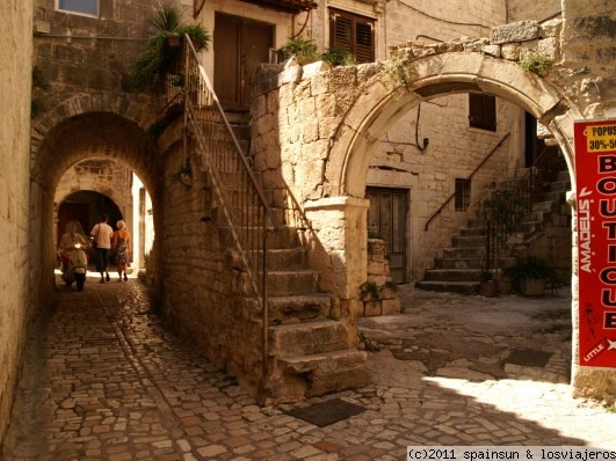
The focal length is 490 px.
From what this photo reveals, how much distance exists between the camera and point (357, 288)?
543 centimetres

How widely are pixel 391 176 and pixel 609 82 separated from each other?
6802mm

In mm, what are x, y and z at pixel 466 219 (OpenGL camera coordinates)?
(3962, 275, -12418)

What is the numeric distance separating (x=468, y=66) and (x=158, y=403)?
431 centimetres

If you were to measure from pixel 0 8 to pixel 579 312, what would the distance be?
15.3 ft

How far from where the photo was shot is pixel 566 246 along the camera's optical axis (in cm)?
1098

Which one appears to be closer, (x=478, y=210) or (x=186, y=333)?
(x=186, y=333)

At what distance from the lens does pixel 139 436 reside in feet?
12.2

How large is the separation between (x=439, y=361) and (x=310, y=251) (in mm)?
1868

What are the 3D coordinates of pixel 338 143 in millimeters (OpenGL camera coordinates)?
(334, 973, -5500)

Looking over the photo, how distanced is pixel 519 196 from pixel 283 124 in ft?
25.3

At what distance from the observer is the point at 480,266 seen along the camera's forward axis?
10.8 meters

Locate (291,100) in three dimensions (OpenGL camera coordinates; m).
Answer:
(-0.20, 1.59, -6.03)

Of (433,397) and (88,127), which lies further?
(88,127)

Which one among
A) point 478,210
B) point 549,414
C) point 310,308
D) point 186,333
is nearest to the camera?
point 549,414

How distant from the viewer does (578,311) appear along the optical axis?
4314mm

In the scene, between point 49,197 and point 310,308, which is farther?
point 49,197

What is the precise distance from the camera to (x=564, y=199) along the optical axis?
11.4m

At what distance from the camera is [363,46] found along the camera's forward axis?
10.9 m

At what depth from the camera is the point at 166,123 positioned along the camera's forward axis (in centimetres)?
764

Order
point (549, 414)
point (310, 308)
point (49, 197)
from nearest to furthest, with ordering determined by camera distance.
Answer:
1. point (549, 414)
2. point (310, 308)
3. point (49, 197)

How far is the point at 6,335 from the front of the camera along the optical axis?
10.8ft

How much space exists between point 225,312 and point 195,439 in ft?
5.86
